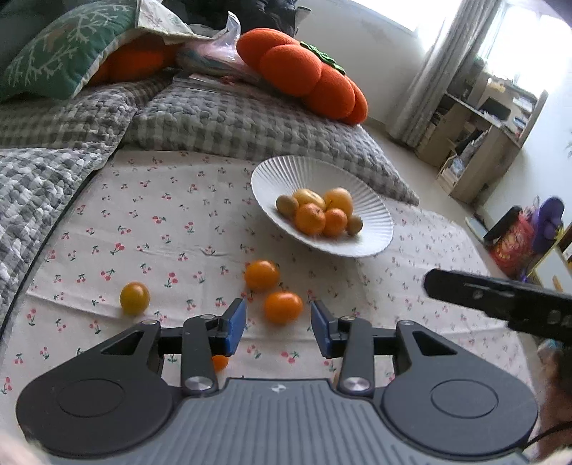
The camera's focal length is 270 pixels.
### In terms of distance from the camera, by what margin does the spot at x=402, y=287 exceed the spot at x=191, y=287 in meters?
0.094m

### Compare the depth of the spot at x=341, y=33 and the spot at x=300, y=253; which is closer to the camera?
The spot at x=300, y=253

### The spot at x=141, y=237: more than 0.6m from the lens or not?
No

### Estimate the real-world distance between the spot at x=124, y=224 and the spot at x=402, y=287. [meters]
0.384m

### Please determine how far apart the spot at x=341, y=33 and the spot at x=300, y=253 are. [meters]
2.324m

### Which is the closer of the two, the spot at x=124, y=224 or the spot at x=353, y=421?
The spot at x=353, y=421

